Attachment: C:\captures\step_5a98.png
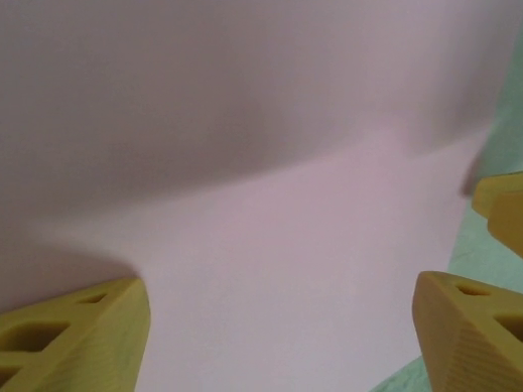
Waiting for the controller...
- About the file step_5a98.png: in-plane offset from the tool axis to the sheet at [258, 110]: Left by 0 centimetres, then up by 4 centimetres.
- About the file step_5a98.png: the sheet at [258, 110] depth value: 10 centimetres.
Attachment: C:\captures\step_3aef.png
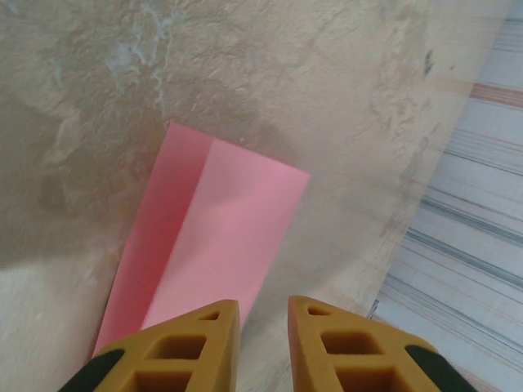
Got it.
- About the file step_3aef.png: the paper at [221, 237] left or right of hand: Left.
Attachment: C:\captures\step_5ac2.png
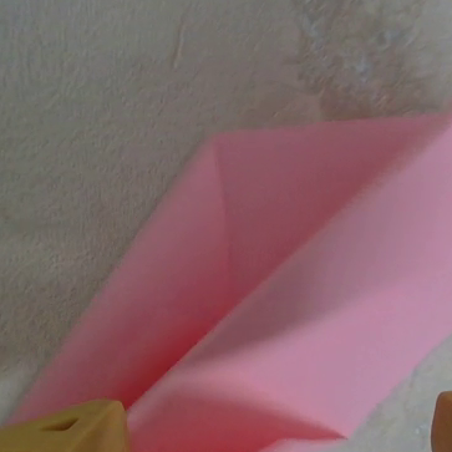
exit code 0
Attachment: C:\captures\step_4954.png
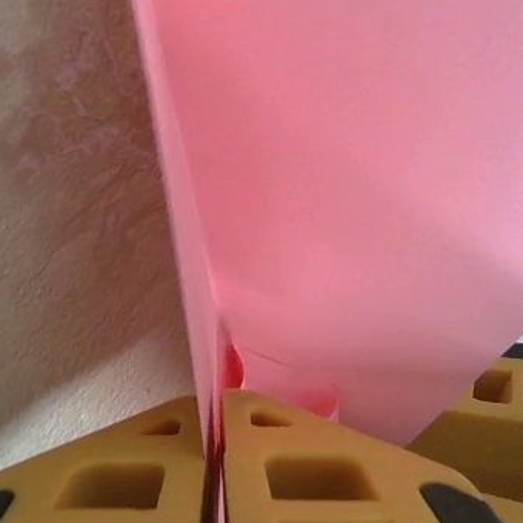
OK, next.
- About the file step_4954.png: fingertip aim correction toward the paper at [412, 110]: Right by 3 centimetres, then up by 4 centimetres.
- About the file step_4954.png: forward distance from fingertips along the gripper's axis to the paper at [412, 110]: 2 centimetres.
